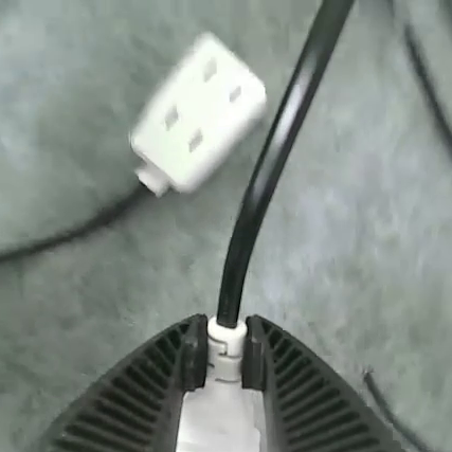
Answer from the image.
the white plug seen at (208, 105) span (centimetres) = 6.0
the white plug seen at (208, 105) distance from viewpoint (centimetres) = 17.6
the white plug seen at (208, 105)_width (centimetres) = 3.4
